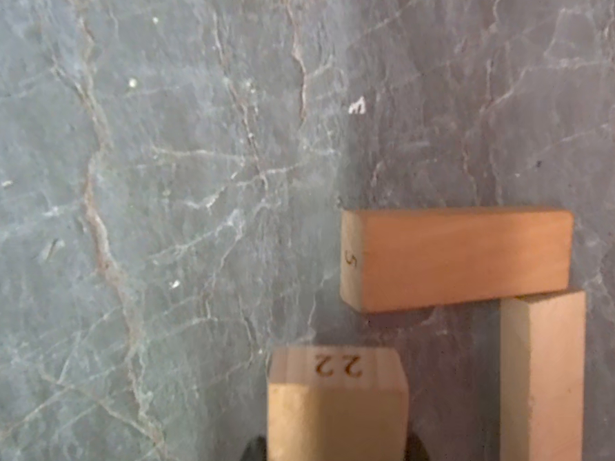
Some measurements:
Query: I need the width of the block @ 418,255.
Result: 26 mm
